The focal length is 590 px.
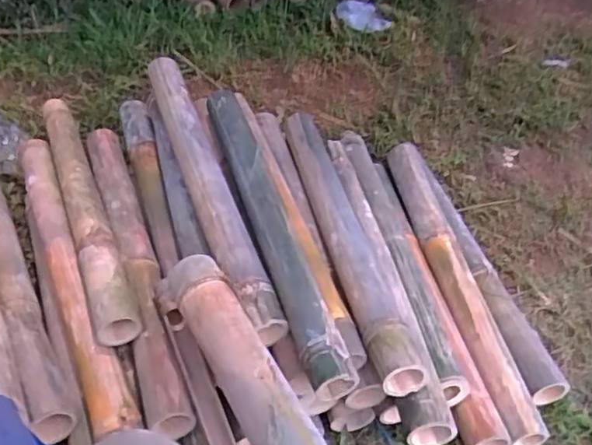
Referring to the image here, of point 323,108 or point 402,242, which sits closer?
point 402,242

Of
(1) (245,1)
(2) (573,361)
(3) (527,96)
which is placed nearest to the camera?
(2) (573,361)

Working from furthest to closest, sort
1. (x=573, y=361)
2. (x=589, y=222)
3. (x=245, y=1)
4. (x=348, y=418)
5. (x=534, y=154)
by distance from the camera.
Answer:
1. (x=245, y=1)
2. (x=534, y=154)
3. (x=589, y=222)
4. (x=573, y=361)
5. (x=348, y=418)

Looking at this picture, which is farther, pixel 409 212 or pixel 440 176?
pixel 440 176

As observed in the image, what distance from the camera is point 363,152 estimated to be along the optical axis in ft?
3.779

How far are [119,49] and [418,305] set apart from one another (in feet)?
3.581

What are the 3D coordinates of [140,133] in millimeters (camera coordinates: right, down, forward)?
(-296, -169, 1137)

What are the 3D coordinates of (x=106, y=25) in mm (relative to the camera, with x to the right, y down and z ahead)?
(-513, -533, 1617)

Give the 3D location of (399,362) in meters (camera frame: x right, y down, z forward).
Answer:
(0.121, 0.162, 0.690)

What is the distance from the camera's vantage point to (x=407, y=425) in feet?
2.333

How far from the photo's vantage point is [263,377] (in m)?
0.626

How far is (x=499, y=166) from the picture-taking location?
4.368ft

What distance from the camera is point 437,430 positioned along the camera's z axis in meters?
0.713

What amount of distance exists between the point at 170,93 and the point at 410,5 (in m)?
1.234

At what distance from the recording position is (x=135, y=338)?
0.794 metres

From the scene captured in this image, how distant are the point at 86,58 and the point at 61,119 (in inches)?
18.15

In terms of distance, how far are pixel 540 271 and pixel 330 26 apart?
1.029 metres

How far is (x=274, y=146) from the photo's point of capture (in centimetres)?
109.3

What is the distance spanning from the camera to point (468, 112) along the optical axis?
1.494 metres

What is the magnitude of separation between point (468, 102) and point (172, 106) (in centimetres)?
84.9

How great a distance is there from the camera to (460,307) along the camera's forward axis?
0.919 metres

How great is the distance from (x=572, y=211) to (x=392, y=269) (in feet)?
1.777

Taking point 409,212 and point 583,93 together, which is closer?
point 409,212
